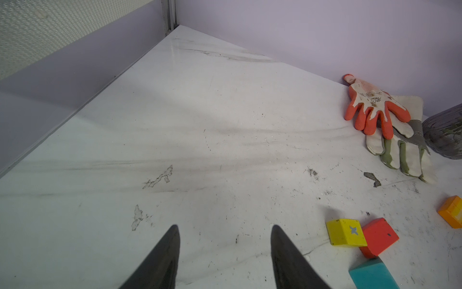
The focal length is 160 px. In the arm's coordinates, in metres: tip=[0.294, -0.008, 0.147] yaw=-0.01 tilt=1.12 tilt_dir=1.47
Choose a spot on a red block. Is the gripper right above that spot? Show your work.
Red block: pixel (381, 236)
Spot straight below the gripper: (206, 256)
Offset right in the image ≈ 0.244 m
Offset up in the image ≈ 0.021 m
Image right, in the arm's axes = (cos(yaw), sin(yaw)) = (cos(-0.01), sin(-0.01)) = (1.000, -0.010)
Image up, in the arm's axes = (-sin(yaw), cos(yaw)) = (0.010, 1.000)
Move = offset right * image right + offset up * image up = 0.244 * (1.000, -0.010) + 0.021 * (0.010, 1.000) = (0.244, 0.019) m
New position = tip + move = (0.294, -0.008) + (0.244, 0.019) = (0.538, 0.011) m
Distance to move = sqrt(0.244^2 + 0.019^2) = 0.245 m
Lined up (within 0.02 m)? 0.245 >= 0.02, so no
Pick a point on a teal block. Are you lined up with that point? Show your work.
Teal block: pixel (371, 276)
Spot straight below the gripper: (206, 256)
Offset right in the image ≈ 0.202 m
Offset up in the image ≈ -0.020 m
Image right, in the arm's axes = (cos(yaw), sin(yaw)) = (cos(-0.01), sin(-0.01)) = (1.000, -0.010)
Image up, in the arm's axes = (-sin(yaw), cos(yaw)) = (0.010, 1.000)
Move = offset right * image right + offset up * image up = 0.202 * (1.000, -0.010) + (-0.020) * (0.010, 1.000) = (0.202, -0.022) m
New position = tip + move = (0.294, -0.008) + (0.202, -0.022) = (0.496, -0.030) m
Distance to move = sqrt(0.202^2 + (-0.022)^2) = 0.203 m
Lined up (within 0.02 m)? 0.203 >= 0.02, so no
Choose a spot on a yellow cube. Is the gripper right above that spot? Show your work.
Yellow cube: pixel (344, 229)
Spot straight below the gripper: (206, 256)
Offset right in the image ≈ 0.175 m
Offset up in the image ≈ 0.026 m
Image right, in the arm's axes = (cos(yaw), sin(yaw)) = (cos(-0.01), sin(-0.01)) = (1.000, -0.010)
Image up, in the arm's axes = (-sin(yaw), cos(yaw)) = (0.010, 1.000)
Move = offset right * image right + offset up * image up = 0.175 * (1.000, -0.010) + 0.026 * (0.010, 1.000) = (0.175, 0.024) m
New position = tip + move = (0.294, -0.008) + (0.175, 0.024) = (0.469, 0.016) m
Distance to move = sqrt(0.175^2 + 0.024^2) = 0.177 m
Lined up (within 0.02 m)? 0.177 >= 0.02, so no
